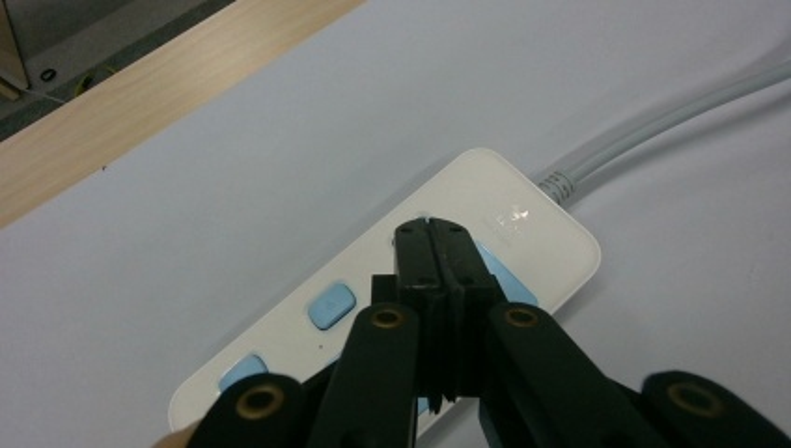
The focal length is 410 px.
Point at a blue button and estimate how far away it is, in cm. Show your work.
Location: (333, 303)
Edge pixels: (312, 322), (349, 291)
Apparent span = √((349 - 312)² + (322 - 291)²) = 48 px
Physical span ≈ 1.8 cm
Depth = focal length × physical span / apparent span = 410 × 1.8 / 48 = 15.4 cm
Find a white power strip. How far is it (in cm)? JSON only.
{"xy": [541, 256], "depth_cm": 15.3}
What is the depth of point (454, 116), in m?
0.219
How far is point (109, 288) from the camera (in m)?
0.210
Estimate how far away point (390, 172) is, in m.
0.212
